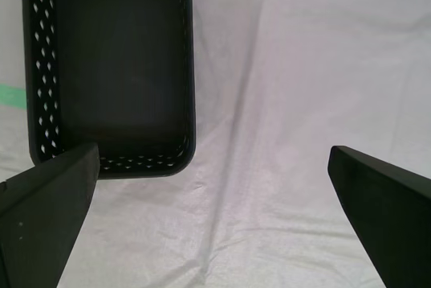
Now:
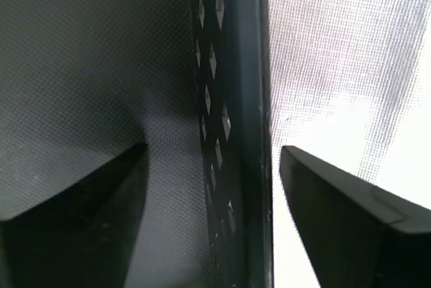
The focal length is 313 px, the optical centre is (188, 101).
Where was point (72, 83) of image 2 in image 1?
[138, 36]
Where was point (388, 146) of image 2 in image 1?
[252, 70]
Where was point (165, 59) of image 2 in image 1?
[170, 30]
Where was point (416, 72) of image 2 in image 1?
[259, 42]
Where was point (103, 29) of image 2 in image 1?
[150, 19]
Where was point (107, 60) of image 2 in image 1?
[150, 29]
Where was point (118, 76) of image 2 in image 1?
[154, 35]
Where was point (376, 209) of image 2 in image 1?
on the gripper
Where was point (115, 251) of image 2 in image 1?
on the gripper
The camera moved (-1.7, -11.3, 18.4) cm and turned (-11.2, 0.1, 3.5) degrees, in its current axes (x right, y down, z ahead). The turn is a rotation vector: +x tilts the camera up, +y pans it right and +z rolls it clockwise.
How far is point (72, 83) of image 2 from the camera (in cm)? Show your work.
Same point in image 1: (138, 36)
Lens distortion: small
With the camera's turn undone = (138, 36) rotated by (11.2, -0.1, -3.5) degrees = (128, -28)
Disparity in y = -28 - 83 = -111 px
Pixels from centre = -28 - 101 = -129 px
Depth = (focal length × move down - pixels from centre × move ahead) / disparity = (313 × (-11.3) - (-129) × 18.4) / (-111) = (-3536.9 - (-2373.6)) / (-111) = -1163.3 / (-111) = 10.5 cm
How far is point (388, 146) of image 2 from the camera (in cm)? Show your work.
Same point in image 1: (252, 70)
Lens distortion: small
With the camera's turn undone = (252, 70) rotated by (11.2, -0.1, -3.5) degrees = (250, 2)
Disparity in y = 2 - 146 = -144 px
Pixels from centre = 2 - 101 = -99 px
Depth = (focal length × move down - pixels from centre × move ahead) / disparity = (313 × (-11.3) - (-99) × 18.4) / (-144) = (-3536.9 - (-1821.6)) / (-144) = -1715.3 / (-144) = 11.9 cm
